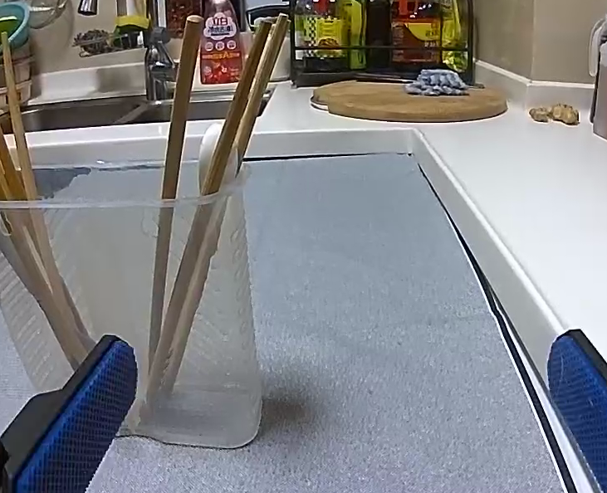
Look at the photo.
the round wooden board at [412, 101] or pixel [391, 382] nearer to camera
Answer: I'd say pixel [391, 382].
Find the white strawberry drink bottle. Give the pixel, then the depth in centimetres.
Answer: I don't see any white strawberry drink bottle in this image.
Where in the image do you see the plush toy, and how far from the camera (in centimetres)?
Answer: I can't tell, because I don't see any plush toy.
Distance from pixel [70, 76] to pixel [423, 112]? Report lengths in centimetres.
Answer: The distance is about 97.7 centimetres.
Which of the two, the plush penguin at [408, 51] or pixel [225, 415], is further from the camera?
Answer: The camera can't see the plush penguin from here.
